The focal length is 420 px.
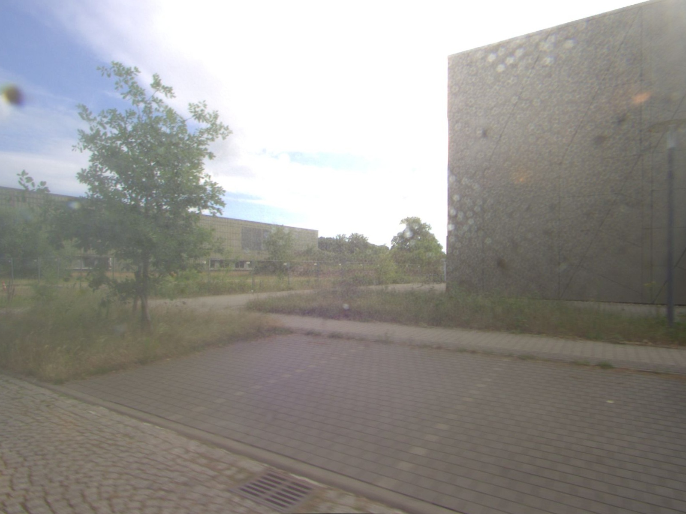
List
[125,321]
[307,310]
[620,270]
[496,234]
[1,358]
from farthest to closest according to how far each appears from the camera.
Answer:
[496,234] → [620,270] → [307,310] → [125,321] → [1,358]

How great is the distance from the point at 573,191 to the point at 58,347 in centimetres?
1624

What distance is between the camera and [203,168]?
986cm

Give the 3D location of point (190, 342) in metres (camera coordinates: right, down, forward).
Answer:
(-2.87, 1.56, 7.81)

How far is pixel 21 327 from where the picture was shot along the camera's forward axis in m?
8.23

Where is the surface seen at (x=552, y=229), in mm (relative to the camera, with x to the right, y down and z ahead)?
(7816, -984, 15949)

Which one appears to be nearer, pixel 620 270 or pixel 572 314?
pixel 572 314

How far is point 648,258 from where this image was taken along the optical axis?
47.3ft

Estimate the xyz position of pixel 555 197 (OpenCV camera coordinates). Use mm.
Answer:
(7908, -2133, 15915)

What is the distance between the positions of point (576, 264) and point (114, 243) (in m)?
15.0

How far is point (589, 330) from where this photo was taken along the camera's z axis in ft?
28.9

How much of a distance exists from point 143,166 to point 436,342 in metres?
6.63

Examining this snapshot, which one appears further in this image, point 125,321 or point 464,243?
point 464,243

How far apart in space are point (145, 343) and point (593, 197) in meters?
15.2

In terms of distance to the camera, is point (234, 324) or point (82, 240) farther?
point (234, 324)

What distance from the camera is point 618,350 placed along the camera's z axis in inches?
306

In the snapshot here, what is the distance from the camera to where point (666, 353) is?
24.4 feet

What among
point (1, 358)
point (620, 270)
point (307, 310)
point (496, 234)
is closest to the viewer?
point (1, 358)

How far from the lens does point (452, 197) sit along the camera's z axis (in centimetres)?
1800

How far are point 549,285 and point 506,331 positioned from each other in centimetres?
761

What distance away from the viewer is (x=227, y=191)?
906 centimetres

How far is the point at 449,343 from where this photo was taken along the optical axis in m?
8.32

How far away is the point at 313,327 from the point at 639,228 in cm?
1186
